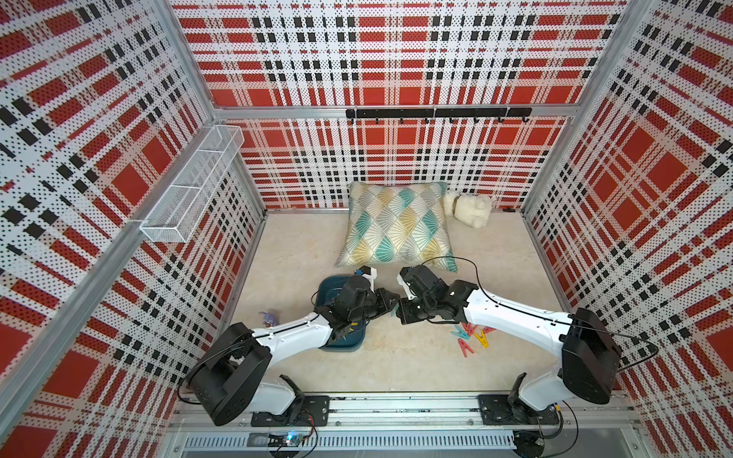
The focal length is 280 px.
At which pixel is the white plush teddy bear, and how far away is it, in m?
(468, 211), 1.125 m
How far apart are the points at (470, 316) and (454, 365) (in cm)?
35.8
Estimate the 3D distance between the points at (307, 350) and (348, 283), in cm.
16.8
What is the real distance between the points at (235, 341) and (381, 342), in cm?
50.8
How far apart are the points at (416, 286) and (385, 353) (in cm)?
32.4
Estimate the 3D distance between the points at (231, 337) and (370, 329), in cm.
50.5
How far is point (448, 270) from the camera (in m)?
0.939
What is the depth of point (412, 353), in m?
0.845
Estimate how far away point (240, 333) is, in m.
0.461
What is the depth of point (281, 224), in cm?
119.5
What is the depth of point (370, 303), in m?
0.737
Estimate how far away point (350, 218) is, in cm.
107.4
